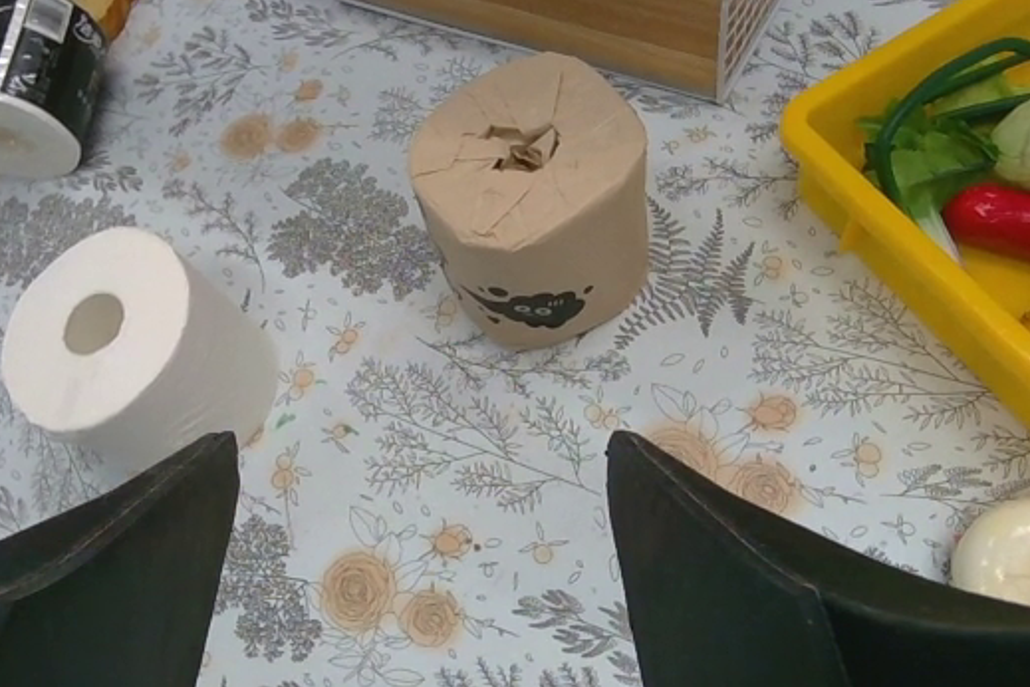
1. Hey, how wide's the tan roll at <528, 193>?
0.100 meters.
